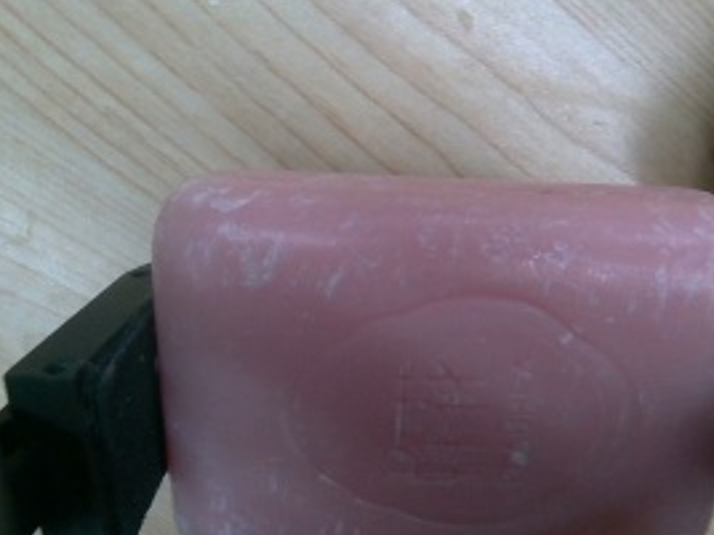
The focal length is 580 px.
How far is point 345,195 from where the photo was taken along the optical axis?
64 mm

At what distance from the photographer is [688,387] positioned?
0.212 feet

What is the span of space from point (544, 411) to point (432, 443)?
0.045 feet

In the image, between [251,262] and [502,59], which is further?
[502,59]

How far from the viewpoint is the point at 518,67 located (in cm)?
11.7

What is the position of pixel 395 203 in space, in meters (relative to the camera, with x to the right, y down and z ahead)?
(0.004, -0.007, 0.063)

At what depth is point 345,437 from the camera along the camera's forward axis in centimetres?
7.0

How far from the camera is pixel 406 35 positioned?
11.7cm

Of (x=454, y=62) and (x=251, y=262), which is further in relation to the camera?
(x=454, y=62)

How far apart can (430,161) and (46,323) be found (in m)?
0.094

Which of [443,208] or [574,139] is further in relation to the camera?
[574,139]

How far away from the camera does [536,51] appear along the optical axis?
117 millimetres

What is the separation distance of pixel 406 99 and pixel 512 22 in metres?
0.027

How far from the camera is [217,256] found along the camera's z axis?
0.064m

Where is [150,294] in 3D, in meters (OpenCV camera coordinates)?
(-0.026, 0.003, 0.076)

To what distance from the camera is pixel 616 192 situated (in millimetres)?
64

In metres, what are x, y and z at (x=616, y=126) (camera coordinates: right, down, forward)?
(0.055, -0.030, 0.119)

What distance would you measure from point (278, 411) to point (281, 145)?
0.229 ft

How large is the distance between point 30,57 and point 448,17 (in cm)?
8.6

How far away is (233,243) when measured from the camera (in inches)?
2.50

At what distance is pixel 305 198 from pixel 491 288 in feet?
0.074
